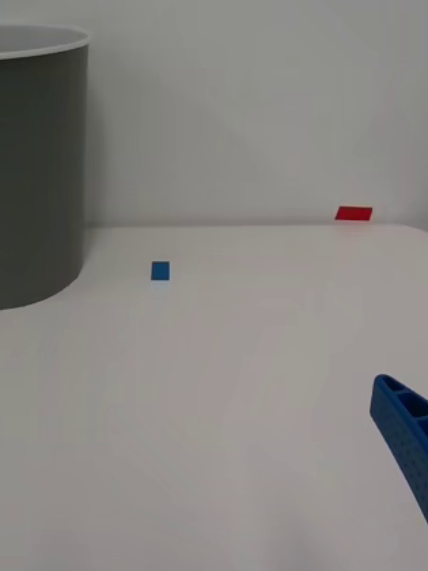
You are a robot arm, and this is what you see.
the surface at x=337, y=44 / the surface at x=261, y=318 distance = 0.31 m
camera range to the surface at x=261, y=318 = 0.49 m
the surface at x=49, y=408 observed depth = 0.39 m
lens-to-surface at x=74, y=186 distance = 0.48 m
the surface at x=211, y=76 depth from viewpoint = 0.56 m
